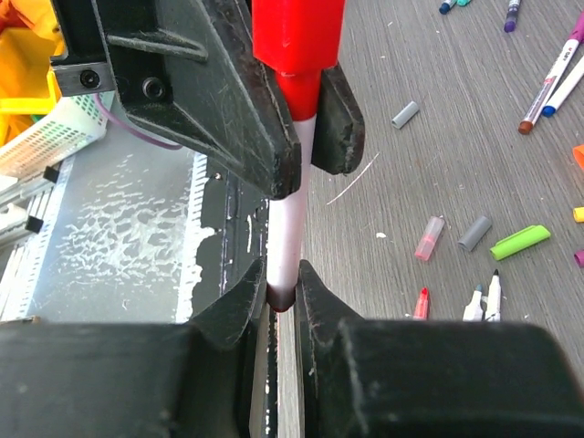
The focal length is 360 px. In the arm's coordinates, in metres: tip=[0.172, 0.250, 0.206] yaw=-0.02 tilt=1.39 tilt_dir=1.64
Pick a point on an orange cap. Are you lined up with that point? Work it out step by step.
Orange cap: at (578, 151)
Where the gripper would land, going straight down: (384, 344)
Gap right in the image ≈ 0.177 m
Gap up in the image ≈ 0.130 m
Image right, in the arm's axes = (cos(yaw), sin(yaw)) = (cos(-0.02), sin(-0.02)) = (1.000, -0.020)
Image up, in the arm's axes = (-sin(yaw), cos(yaw)) = (0.020, 1.000)
Move = gap right × image right + gap up × image up = 0.177 × (1.000, -0.020) + 0.130 × (0.020, 1.000) = (0.180, 0.126) m
New position = tip + move = (0.172, 0.250) + (0.180, 0.126) = (0.352, 0.376) m
Length of the move = √(0.180² + 0.126²) = 0.220 m
Lined up (within 0.02 m)? 0.220 ≥ 0.02, so no
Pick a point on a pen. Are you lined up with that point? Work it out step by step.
Pen: at (552, 78)
Where the gripper would land, going straight down: (384, 344)
Gap right in the image ≈ 0.184 m
Gap up in the image ≈ 0.212 m
Image right, in the arm's axes = (cos(yaw), sin(yaw)) = (cos(-0.02), sin(-0.02)) = (1.000, -0.020)
Image up, in the arm's axes = (-sin(yaw), cos(yaw)) = (0.020, 1.000)
Move = gap right × image right + gap up × image up = 0.184 × (1.000, -0.020) + 0.212 × (0.020, 1.000) = (0.188, 0.208) m
New position = tip + move = (0.172, 0.250) + (0.188, 0.208) = (0.360, 0.458) m
Length of the move = √(0.188² + 0.208²) = 0.280 m
Lined up (within 0.02 m)? 0.280 ≥ 0.02, so no
